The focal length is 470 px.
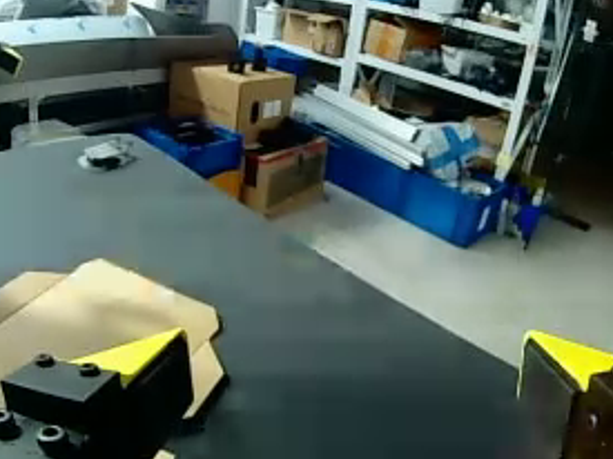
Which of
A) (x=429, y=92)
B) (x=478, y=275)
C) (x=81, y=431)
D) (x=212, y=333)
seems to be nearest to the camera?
(x=81, y=431)

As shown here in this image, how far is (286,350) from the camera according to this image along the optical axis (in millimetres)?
463

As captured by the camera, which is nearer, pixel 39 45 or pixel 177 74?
pixel 39 45

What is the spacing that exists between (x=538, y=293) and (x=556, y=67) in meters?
1.348

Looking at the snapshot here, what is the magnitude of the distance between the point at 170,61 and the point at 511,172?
76.31 inches

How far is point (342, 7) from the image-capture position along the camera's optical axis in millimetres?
3039

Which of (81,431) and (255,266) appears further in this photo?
(255,266)

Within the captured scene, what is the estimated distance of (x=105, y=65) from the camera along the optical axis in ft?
6.368

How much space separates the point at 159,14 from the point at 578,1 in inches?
97.97

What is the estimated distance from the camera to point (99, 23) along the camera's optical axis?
2445 mm

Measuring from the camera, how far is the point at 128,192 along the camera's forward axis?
700 millimetres

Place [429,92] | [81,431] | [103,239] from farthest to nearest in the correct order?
[429,92]
[103,239]
[81,431]

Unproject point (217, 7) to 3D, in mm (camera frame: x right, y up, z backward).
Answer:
(-739, 1722, -3364)

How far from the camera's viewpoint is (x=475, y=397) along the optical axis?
42.4cm

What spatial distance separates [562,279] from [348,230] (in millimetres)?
1099

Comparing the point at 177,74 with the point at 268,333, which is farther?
the point at 177,74

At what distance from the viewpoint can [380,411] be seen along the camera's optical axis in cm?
40.5

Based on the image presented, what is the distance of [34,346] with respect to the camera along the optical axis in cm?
39.3

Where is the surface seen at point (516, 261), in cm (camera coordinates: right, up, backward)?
(103.0, -18.4, -216.4)

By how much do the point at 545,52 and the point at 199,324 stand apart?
2.539 meters

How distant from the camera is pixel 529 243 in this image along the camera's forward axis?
7.730 ft

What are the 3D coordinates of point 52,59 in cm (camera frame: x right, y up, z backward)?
(-112.0, 68.7, -171.7)

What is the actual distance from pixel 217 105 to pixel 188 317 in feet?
5.692
